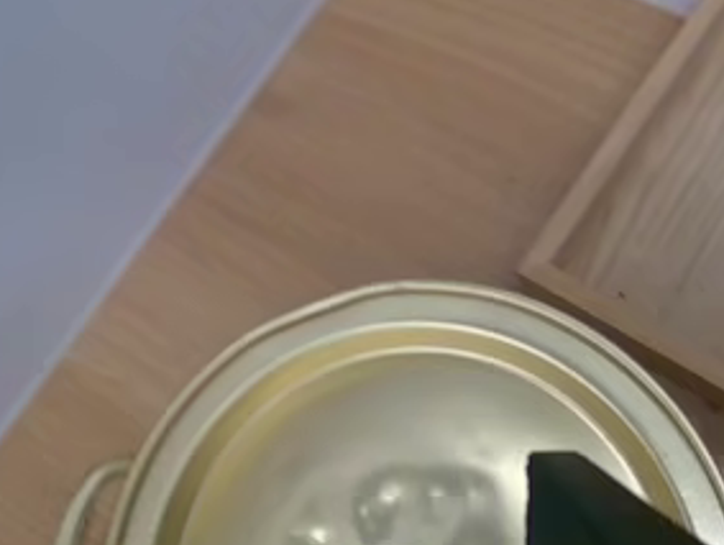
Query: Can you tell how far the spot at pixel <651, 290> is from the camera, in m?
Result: 0.337 meters
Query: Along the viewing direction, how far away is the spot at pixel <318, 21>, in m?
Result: 0.428 meters
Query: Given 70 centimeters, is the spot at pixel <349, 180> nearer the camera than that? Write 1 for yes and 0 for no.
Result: 1
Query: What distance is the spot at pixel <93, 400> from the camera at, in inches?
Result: 15.7 inches
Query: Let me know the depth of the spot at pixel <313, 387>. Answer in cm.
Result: 28.6 centimeters
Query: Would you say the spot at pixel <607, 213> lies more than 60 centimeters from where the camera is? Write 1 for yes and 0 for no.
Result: 0
